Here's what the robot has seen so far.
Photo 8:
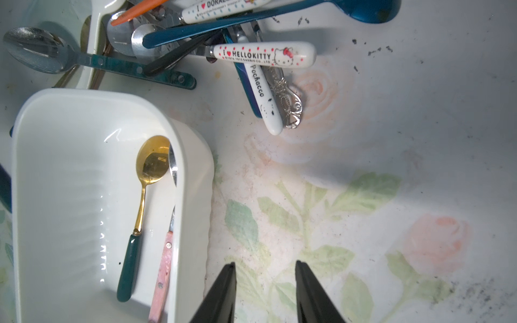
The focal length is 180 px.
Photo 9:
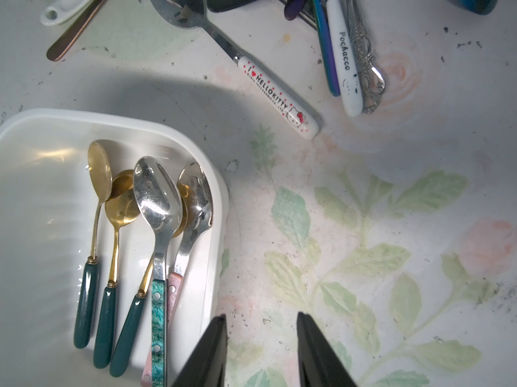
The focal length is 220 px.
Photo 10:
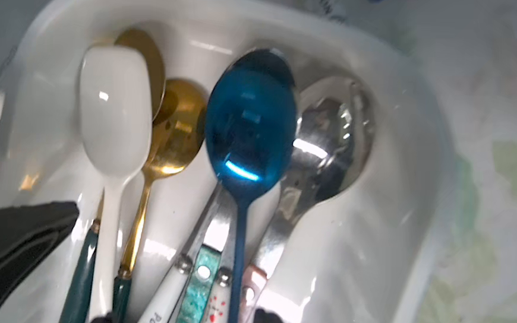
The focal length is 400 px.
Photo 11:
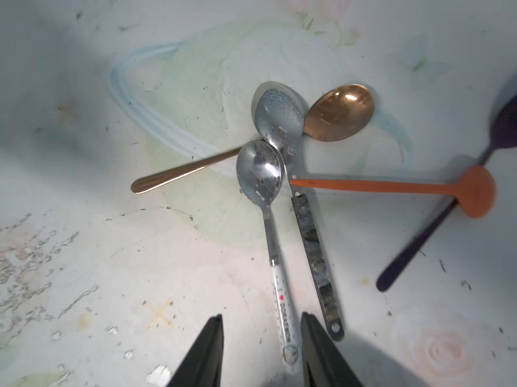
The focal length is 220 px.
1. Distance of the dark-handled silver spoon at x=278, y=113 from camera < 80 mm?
No.
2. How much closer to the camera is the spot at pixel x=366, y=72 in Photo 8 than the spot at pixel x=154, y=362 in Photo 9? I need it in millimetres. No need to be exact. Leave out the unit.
49
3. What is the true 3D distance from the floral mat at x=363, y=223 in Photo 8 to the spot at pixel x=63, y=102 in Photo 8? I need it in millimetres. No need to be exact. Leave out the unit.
263
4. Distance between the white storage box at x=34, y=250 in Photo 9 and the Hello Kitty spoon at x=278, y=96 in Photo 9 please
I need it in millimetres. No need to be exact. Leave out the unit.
230
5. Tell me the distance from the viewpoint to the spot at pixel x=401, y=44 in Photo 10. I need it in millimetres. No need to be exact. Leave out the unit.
202
